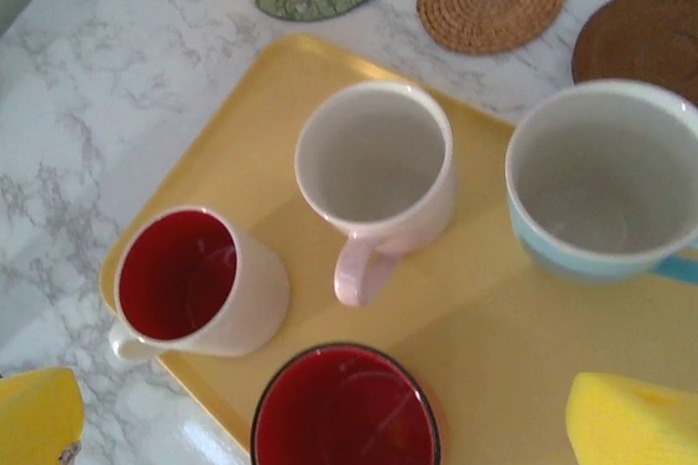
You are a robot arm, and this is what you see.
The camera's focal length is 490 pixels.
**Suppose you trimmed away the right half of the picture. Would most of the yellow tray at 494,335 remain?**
no

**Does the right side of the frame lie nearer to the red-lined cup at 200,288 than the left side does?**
no

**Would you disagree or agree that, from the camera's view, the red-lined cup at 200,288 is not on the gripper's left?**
disagree

